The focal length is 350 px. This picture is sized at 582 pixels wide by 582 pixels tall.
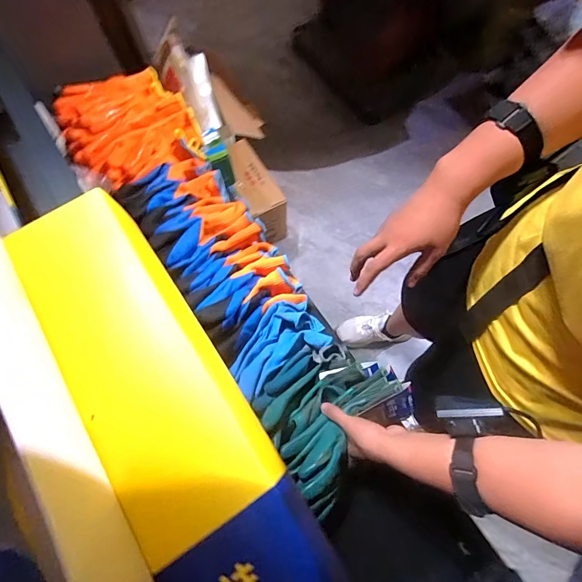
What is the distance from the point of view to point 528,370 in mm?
442

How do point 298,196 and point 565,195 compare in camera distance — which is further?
point 298,196

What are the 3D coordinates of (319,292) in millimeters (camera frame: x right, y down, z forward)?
(108, 7, 1409)

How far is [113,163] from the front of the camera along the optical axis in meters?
0.693

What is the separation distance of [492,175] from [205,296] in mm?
431

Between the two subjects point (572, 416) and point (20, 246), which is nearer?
point (20, 246)

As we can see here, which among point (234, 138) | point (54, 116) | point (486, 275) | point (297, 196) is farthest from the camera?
point (297, 196)

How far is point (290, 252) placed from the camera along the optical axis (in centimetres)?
145.7

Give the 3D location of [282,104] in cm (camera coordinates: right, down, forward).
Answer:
(-4.5, -87.7, 166.7)

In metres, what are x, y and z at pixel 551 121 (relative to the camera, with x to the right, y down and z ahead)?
(0.266, -0.174, 0.380)

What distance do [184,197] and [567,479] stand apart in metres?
0.686

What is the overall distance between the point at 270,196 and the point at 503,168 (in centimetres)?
93.8

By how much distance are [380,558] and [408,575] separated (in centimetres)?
4.4

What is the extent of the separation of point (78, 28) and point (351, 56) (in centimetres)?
119.6

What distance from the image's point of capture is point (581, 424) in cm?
42.3

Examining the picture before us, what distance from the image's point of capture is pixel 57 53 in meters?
0.769

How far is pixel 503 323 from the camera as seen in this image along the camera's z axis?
0.456 meters

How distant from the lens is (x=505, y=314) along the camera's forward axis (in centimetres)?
45.0

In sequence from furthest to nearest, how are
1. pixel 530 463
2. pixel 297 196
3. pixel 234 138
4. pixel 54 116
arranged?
pixel 297 196, pixel 234 138, pixel 54 116, pixel 530 463

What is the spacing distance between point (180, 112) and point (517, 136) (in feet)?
2.159

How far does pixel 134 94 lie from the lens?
2.584 feet

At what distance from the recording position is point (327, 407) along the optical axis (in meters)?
0.542

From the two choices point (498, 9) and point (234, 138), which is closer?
point (234, 138)
